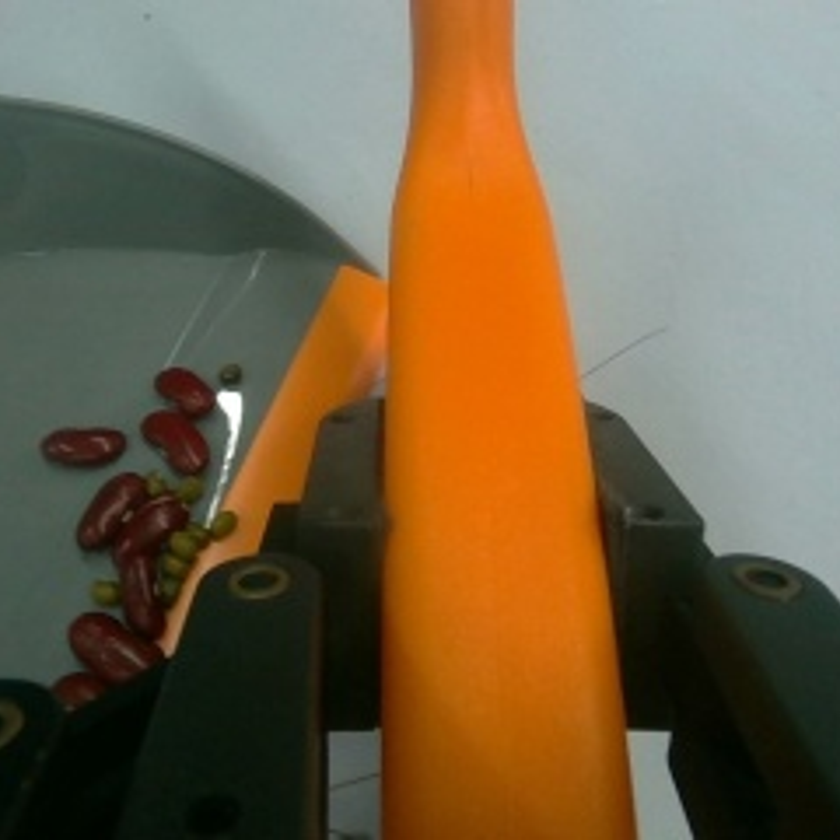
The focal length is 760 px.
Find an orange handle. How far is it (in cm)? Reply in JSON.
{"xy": [505, 719], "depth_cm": 6.9}
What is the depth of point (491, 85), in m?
0.121
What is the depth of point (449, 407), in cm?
8.8
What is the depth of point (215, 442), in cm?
15.7
